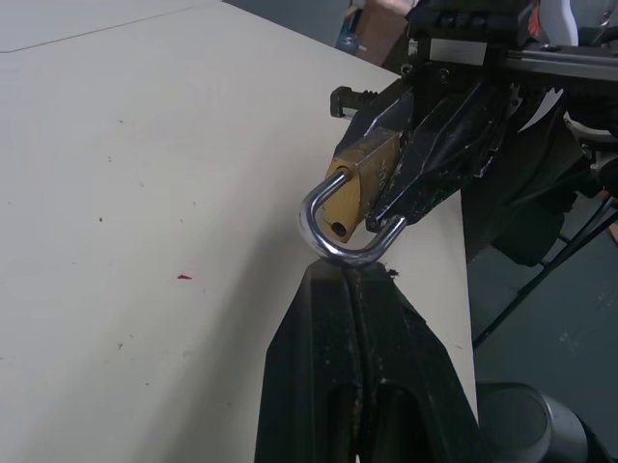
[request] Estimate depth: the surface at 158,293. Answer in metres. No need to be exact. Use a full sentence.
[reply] The surface at 158,293 has a depth from the camera of 0.18 metres.
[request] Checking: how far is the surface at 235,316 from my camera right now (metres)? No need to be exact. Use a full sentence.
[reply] In camera coordinates, the surface at 235,316 has a depth of 0.18 metres.
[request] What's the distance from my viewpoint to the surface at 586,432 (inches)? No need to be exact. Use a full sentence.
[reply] From where the picture was taken, the surface at 586,432 is about 13 inches away.
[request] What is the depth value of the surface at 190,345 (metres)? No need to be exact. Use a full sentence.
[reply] The surface at 190,345 appears at a camera distance of 0.17 metres.
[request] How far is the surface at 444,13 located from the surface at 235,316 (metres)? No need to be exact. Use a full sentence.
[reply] The straight-line distance between the surface at 444,13 and the surface at 235,316 is 0.15 metres.
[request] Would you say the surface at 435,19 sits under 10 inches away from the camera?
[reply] yes
